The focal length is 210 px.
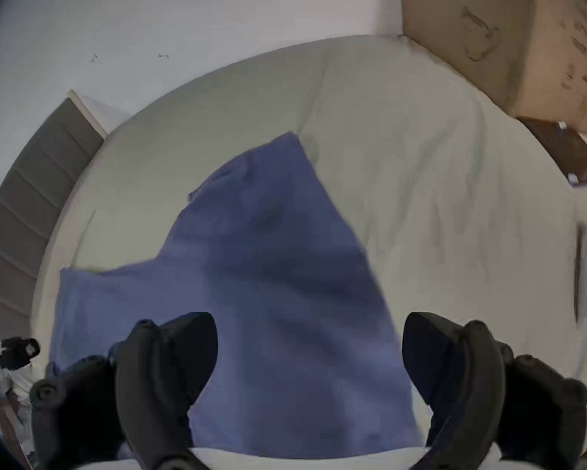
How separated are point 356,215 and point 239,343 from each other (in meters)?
0.167

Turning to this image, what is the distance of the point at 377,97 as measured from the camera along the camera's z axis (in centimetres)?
28.8

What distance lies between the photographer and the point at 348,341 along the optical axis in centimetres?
15.0

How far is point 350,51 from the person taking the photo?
424mm

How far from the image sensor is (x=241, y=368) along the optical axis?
0.531 ft

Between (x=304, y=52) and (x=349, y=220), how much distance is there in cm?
60.8

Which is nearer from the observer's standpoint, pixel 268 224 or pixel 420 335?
pixel 420 335

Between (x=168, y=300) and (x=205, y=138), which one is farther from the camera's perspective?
(x=205, y=138)

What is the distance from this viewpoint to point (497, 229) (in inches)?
5.96

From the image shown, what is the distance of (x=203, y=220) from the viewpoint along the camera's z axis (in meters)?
0.241

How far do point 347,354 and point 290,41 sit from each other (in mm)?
887

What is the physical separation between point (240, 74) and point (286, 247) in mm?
588

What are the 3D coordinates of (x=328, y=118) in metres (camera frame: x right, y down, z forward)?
(0.050, -0.171, 0.284)

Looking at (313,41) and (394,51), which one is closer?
(394,51)

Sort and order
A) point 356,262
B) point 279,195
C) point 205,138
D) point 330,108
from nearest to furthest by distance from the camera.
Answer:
1. point 356,262
2. point 279,195
3. point 330,108
4. point 205,138

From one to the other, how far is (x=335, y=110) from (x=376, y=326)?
301 millimetres

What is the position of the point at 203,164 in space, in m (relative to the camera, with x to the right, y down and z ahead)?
(-0.145, -0.110, 0.312)

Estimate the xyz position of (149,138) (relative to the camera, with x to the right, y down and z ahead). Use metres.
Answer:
(-0.403, -0.256, 0.468)

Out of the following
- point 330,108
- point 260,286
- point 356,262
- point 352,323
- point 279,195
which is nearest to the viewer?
point 352,323

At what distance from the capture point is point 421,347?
7.7 centimetres

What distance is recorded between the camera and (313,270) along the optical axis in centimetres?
18.5

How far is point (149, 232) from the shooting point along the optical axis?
0.277 metres

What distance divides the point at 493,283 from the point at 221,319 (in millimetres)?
261
